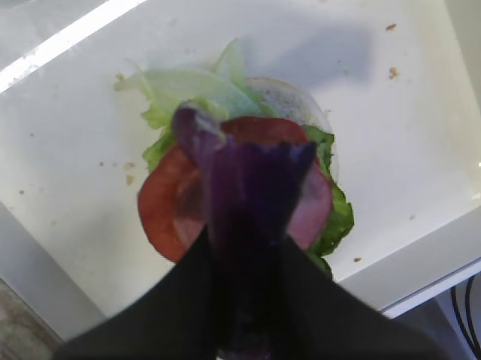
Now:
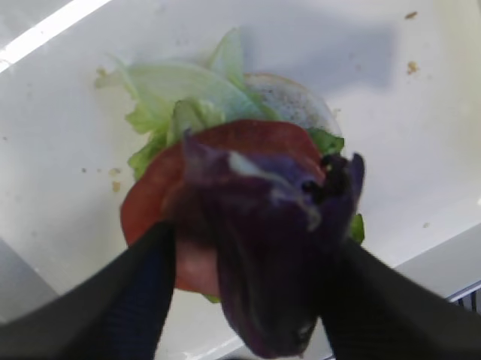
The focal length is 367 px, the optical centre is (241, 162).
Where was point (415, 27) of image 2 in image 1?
[395, 37]
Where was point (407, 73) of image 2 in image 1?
[389, 77]
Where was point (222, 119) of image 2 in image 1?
[226, 116]
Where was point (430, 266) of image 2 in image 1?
[415, 255]
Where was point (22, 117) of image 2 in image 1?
[48, 116]
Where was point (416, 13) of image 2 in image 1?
[395, 24]
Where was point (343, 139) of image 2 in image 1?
[332, 136]
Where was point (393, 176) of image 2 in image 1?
[379, 171]
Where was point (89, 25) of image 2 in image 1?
[110, 35]
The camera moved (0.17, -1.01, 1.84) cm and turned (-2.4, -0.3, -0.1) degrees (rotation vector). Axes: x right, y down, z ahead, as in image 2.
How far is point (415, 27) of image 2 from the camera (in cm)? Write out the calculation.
Same point in image 1: (395, 37)
Lens distortion: small
Corrected for the turn = (395, 37) rotated by (2.4, 0.3, 0.1) degrees = (400, 20)
Disparity in x = 400 − 415 = -15 px
Pixels from centre = 400 − 241 = 159 px
Depth = (focal length × move right − pixels from centre × move ahead) / disparity = (367 × 0.17 − 159 × 1.84) / (-15) = (62.39 − 292.56) / (-15) = -230.17 / (-15) = 15.3 cm
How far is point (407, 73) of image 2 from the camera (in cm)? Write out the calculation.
Same point in image 1: (389, 77)
Lens distortion: small
Corrected for the turn = (389, 77) rotated by (2.4, 0.3, 0.1) degrees = (393, 61)
Disparity in x = 393 − 407 = -14 px
Pixels from centre = 393 − 241 = 152 px
Depth = (focal length × move right − pixels from centre × move ahead) / disparity = (367 × 0.17 − 152 × 1.84) / (-14) = (62.39 − 279.68) / (-14) = -217.29 / (-14) = 15.5 cm
